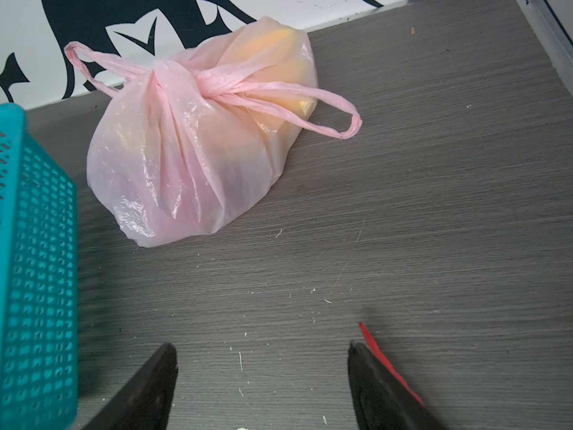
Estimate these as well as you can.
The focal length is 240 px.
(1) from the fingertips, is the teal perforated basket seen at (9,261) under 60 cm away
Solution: yes
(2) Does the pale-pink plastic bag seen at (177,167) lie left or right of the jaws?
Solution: left
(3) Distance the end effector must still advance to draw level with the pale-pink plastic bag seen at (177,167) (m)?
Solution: 0.170
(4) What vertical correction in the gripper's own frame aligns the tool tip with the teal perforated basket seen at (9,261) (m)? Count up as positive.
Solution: -0.047
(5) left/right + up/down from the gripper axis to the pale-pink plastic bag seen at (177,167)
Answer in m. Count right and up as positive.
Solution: -0.082, 0.021
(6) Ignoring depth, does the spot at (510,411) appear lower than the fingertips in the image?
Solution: yes
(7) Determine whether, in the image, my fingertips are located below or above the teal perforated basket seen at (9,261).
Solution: below
